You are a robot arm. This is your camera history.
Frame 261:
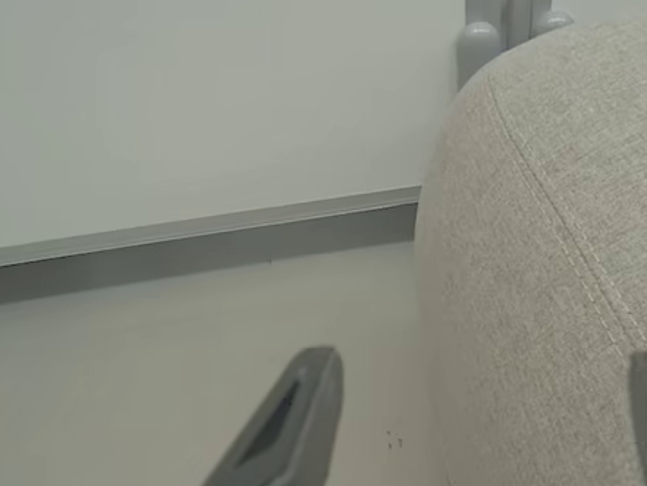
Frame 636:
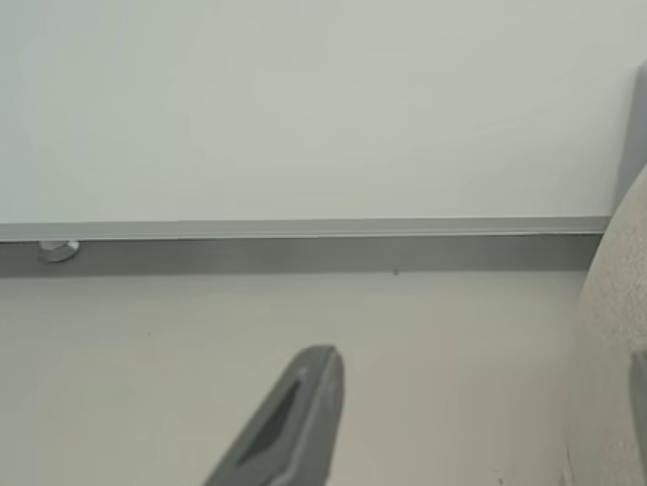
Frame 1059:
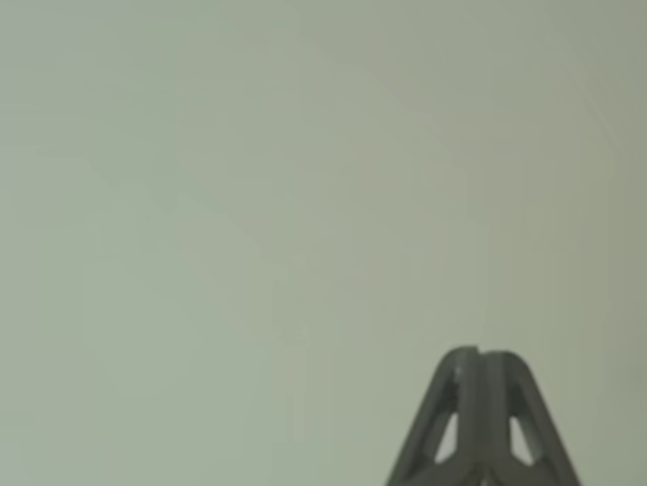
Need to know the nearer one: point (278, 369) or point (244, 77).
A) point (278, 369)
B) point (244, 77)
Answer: B) point (244, 77)
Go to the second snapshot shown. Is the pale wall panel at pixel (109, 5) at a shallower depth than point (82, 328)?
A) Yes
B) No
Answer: A) Yes
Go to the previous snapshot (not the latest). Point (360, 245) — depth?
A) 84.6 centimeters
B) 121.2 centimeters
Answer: A) 84.6 centimeters
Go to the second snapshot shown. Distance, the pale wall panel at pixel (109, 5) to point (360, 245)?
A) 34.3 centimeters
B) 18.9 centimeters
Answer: A) 34.3 centimeters
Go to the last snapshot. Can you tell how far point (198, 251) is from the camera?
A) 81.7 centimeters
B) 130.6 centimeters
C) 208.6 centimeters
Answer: A) 81.7 centimeters
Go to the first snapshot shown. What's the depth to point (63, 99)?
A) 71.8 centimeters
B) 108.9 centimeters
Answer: A) 71.8 centimeters
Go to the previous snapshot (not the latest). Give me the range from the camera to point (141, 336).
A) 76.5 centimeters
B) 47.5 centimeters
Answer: A) 76.5 centimeters
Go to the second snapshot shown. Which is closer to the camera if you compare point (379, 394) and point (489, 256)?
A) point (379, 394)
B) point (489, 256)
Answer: A) point (379, 394)
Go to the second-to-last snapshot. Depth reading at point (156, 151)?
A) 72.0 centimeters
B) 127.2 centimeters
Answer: A) 72.0 centimeters
